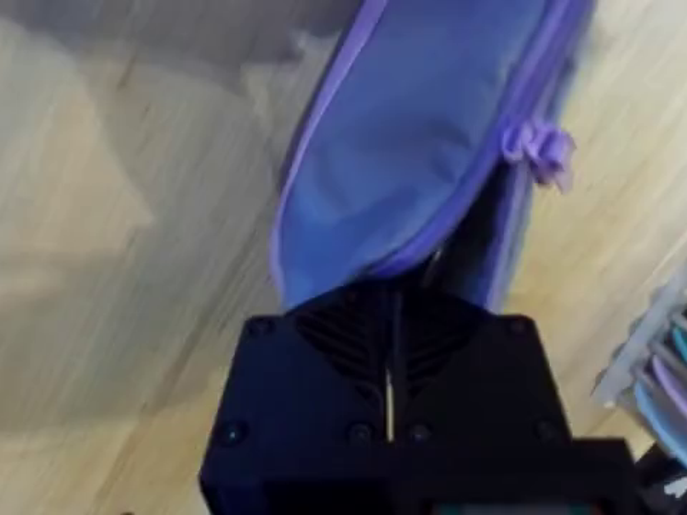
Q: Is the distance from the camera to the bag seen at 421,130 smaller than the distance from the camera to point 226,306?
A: yes
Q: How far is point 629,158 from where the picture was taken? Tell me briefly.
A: Somewhere near 306 millimeters.
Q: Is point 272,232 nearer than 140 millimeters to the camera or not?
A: no
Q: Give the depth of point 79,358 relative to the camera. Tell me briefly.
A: Looks like 271 millimeters.
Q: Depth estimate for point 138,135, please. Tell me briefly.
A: Roughly 227 millimeters.
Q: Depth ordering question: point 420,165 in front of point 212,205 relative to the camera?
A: yes
